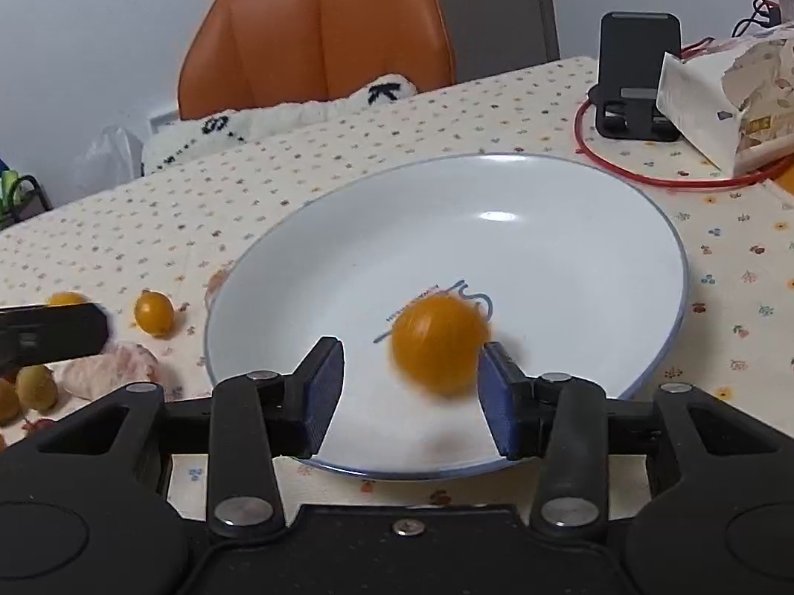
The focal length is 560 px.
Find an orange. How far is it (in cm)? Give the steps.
Position in the image: (439, 333)
Endpoints: (423, 387), (452, 294)
Size in pixels = √((452 − 423)² + (387 − 294)²) = 97 px
Real size ≈ 3.7 cm
Distance from the camera = focal length × real size ÷ size in pixels = 560 × 3.7 ÷ 97 = 21.4 cm
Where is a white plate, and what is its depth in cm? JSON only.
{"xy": [576, 262], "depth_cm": 25.4}
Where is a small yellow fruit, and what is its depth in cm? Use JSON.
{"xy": [154, 310], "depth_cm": 28.9}
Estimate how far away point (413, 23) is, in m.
0.718
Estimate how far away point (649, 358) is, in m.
0.164
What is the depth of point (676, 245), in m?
0.206
